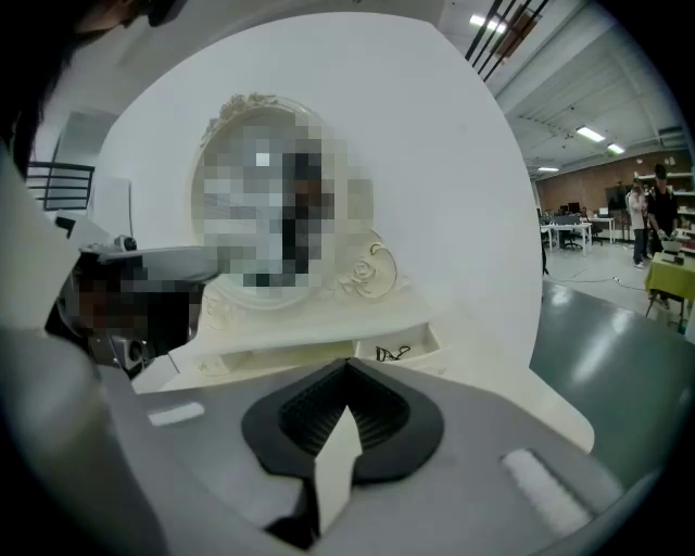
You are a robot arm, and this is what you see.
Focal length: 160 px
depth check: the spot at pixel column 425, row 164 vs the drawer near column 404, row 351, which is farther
the spot at pixel column 425, row 164
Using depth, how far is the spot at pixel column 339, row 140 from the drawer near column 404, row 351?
approx. 51.4 cm
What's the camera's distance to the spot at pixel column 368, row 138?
approx. 34.5 cm
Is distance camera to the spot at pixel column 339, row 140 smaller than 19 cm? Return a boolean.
false
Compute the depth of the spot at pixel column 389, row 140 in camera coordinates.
approx. 34.5 cm
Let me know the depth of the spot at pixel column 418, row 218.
approx. 38.1 cm
